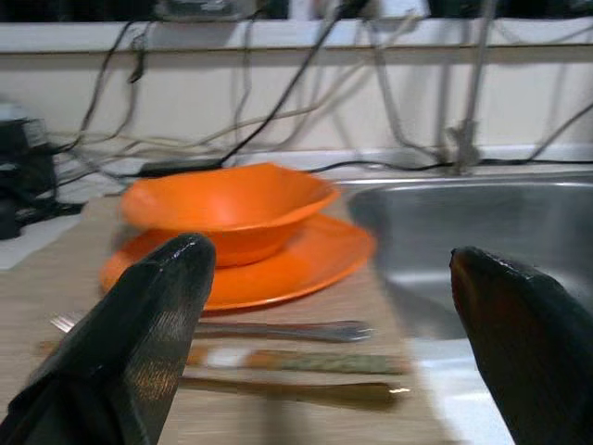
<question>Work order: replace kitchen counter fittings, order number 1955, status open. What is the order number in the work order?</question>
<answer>Order number 1955</answer>
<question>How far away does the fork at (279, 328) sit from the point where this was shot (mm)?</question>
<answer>243 millimetres</answer>
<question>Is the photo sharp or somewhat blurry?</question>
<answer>The photo is somewhat blurry.</answer>
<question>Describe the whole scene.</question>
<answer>Two dark gripper fingers reach in from the bottom corners toward a counter holding an orange bowl stacked on an orange plate, with several long utensils lying in front. A stainless steel sink is on the right. Cables run along the pale wall behind, and some dark equipment sits at the left edge.</answer>
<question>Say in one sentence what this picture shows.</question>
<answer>An orange bowl on an orange plate sits on a counter with utensils in front of it, beside a metal sink.</answer>
